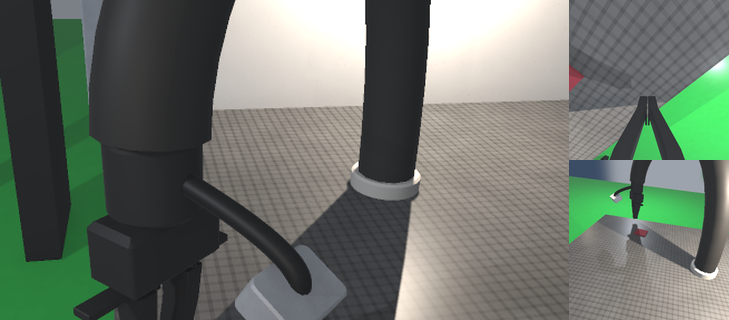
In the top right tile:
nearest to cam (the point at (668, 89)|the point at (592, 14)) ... The point at (592, 14).
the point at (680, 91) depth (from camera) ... 6 inches.
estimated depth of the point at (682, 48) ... 5 inches.
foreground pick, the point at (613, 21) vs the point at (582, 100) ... The point at (613, 21).
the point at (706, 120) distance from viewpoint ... 47 inches.
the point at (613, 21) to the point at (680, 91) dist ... 5 inches.
